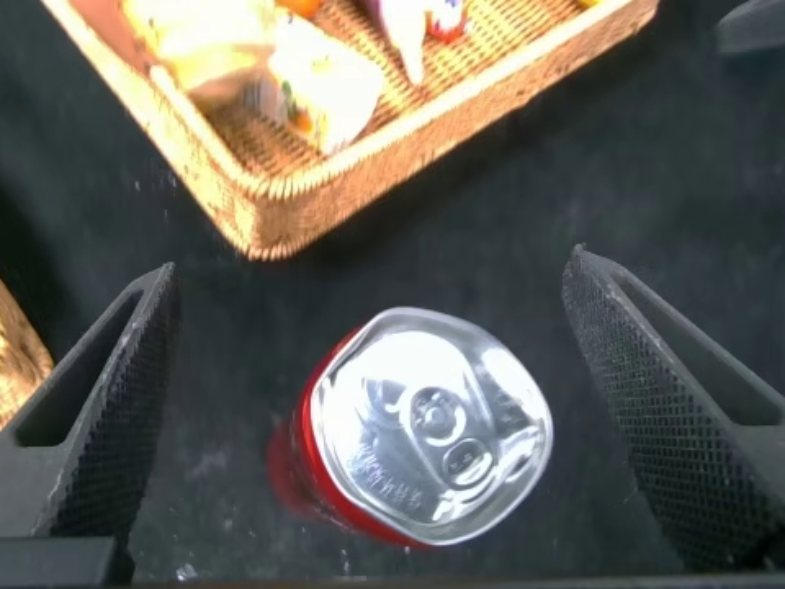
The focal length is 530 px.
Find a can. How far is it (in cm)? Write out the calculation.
Position in the image: (411, 447)
Endpoints: (359, 530), (485, 333)
Size in pixels = √((485 - 359)² + (530 - 333)²) = 234 px
Real size ≈ 5.3 cm
Distance = focal length × real size / size in pixels = 530 × 5.3 / 234 = 12.0 cm
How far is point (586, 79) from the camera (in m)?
0.380
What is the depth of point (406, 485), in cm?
11.3
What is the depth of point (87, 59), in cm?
31.1
